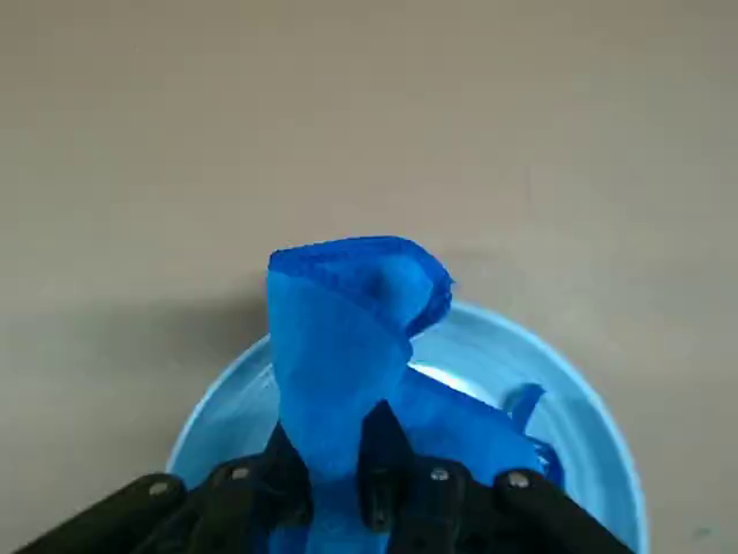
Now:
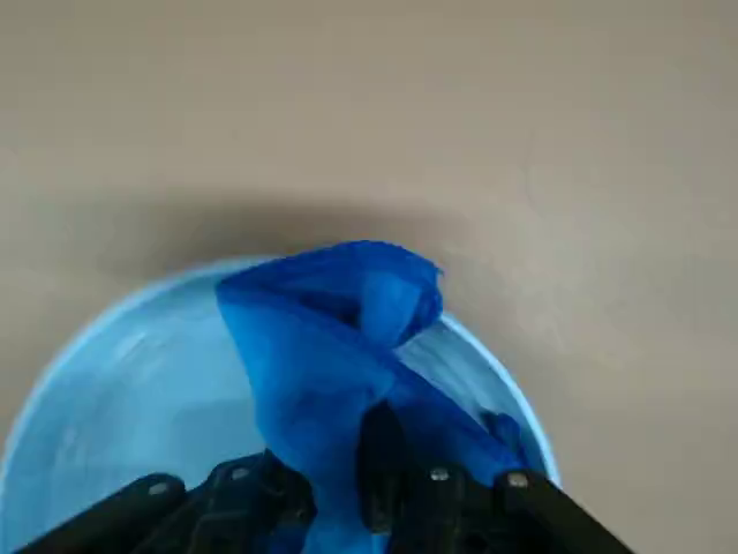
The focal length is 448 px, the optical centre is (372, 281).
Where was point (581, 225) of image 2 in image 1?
[579, 233]
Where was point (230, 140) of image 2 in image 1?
[294, 217]
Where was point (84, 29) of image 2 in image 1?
[170, 155]
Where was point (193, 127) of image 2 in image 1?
[264, 212]
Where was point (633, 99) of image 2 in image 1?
[593, 135]
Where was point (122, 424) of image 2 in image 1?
hidden
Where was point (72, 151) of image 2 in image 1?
[169, 248]
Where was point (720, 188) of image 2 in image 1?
[674, 187]
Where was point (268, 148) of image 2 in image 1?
[325, 218]
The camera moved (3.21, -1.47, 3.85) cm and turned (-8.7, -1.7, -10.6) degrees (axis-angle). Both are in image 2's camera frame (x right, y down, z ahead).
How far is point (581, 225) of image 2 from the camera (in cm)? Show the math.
In image 1: (579, 233)
Lens distortion: small
With the camera's turn undone = (579, 233) rotated by (8.7, 1.7, 10.6) degrees = (612, 204)
Parallax in x = 612 - 581 = 31 px
Pixels from centre = 612 - 372 = 240 px
Depth = (focal length * move right - pixels from centre * move ahead) / parallax = (448 * 3.21 - 240 * 3.85) / 31 = (1438.08 - 924) / 31 = 514.08 / 31 = 16.6 cm
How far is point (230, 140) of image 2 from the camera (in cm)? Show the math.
In image 1: (294, 217)
Lens distortion: small
With the camera's turn undone = (294, 217) rotated by (8.7, 1.7, 10.6) degrees = (325, 134)
Parallax in x = 325 - 230 = 95 px
Pixels from centre = 325 - 372 = -47 px
Depth = (focal length * move right - pixels from centre * move ahead) / parallax = (448 * 3.21 - (-47) * 3.85) / 95 = (1438.08 - (-180.95)) / 95 = 1619.03 / 95 = 17.0 cm
